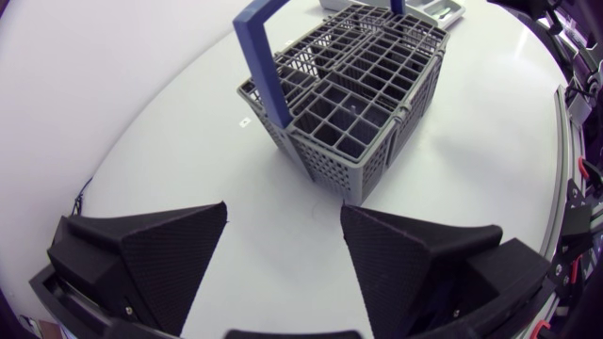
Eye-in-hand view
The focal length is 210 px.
Operator: How much greater is the camera distance to the point at (423, 126) than to the point at (164, 285)?
Robot: 20.4 cm
Operator: How much greater is the camera distance to the point at (388, 46) than to the point at (150, 254)?
Robot: 13.9 cm
Operator: What distance is the point at (419, 183) from the camera at?
Robot: 22.2 cm
Operator: I'm wondering how far the point at (443, 202) is from the point at (306, 244).
Robot: 16.9 cm
Operator: Please tell me the depth of the point at (443, 202) as seen from the camera.
Robot: 20.1 cm
Operator: Find the real distance, not the image one, between the point at (423, 126) and the point at (419, 183).
Robot: 8.4 cm
Operator: Checking: how far is the point at (306, 244) from my camera right now?
Robot: 22.8 cm
